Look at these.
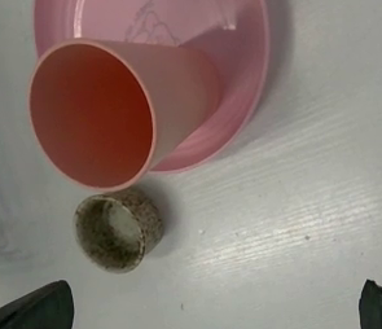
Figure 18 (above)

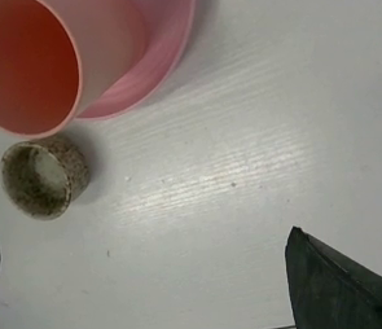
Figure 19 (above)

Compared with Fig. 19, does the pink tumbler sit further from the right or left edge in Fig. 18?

Left.

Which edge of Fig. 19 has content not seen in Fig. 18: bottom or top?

Bottom.

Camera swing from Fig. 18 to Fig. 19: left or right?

Right.

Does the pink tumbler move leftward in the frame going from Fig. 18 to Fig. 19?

Yes.

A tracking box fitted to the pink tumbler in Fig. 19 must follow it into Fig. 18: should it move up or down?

Down.

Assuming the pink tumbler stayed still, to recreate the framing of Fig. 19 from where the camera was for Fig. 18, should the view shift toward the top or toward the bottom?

Toward the bottom.

